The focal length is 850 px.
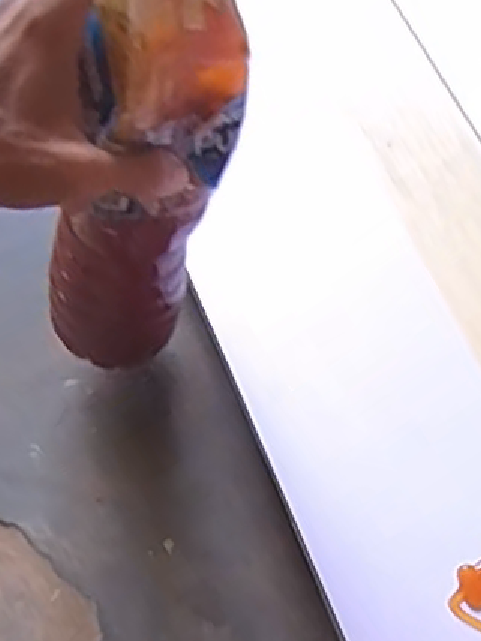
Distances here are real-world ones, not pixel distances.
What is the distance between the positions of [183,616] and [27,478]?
0.150 metres

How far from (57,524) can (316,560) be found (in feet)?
0.602

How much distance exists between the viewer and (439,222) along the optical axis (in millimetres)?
663

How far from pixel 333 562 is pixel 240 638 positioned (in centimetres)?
8.0

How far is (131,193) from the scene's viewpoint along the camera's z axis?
44.7cm

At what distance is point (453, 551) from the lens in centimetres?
51.3

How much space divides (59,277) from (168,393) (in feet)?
0.372

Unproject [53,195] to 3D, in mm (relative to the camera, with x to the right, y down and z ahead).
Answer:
(-86, -55, 425)

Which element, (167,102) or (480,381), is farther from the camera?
(480,381)

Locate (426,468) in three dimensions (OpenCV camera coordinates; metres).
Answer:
(0.123, 0.097, 0.547)

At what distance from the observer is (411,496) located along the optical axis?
21.18 inches

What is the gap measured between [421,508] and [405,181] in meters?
0.272

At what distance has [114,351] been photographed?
1.948 feet

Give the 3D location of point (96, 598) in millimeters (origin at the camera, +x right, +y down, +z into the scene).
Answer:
(-95, 184, 555)

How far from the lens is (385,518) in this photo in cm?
53.3

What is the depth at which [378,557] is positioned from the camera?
20.50 inches

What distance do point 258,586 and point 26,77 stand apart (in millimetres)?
331

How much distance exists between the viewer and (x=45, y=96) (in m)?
0.413

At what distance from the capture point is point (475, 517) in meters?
0.523
